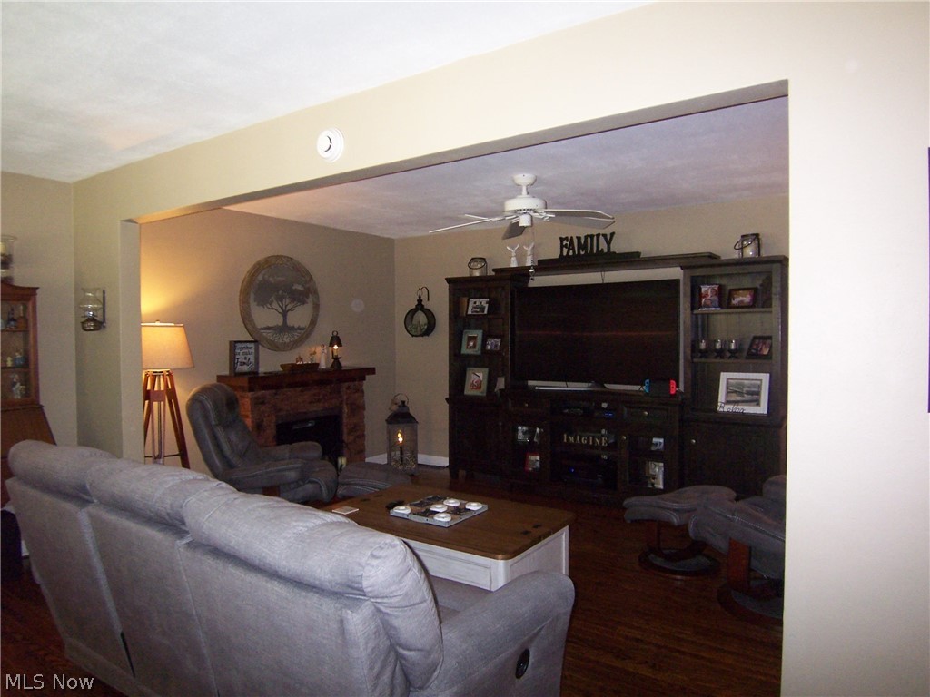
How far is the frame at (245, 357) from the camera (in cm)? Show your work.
Opposite edges: (244, 340), (244, 374)
Physical size ≈ 28.2 cm
Size in pixels = 374 - 340 = 34 px
Focal length ≈ 620 px
Distance = focal length × physical size / size in pixels = 620 × 28.2 / 34 = 514.2 cm
